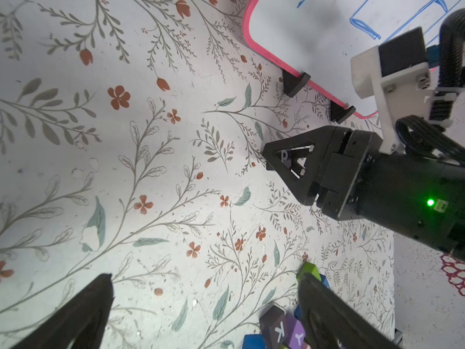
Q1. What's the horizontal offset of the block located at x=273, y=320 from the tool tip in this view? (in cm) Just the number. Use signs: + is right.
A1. +6.8

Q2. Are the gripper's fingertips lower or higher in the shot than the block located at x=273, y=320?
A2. higher

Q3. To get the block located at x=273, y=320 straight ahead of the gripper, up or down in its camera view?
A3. down

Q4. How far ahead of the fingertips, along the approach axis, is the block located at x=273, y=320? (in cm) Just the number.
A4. 6.6

